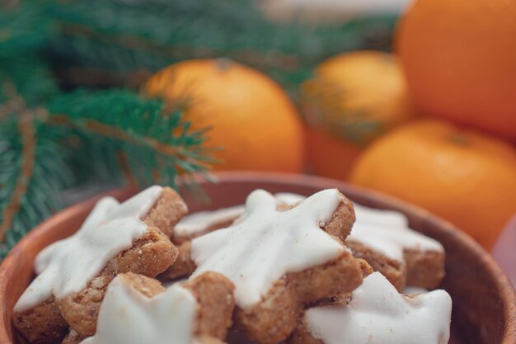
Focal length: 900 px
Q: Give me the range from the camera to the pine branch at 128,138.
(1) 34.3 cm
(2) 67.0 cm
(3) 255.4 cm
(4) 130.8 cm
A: 1
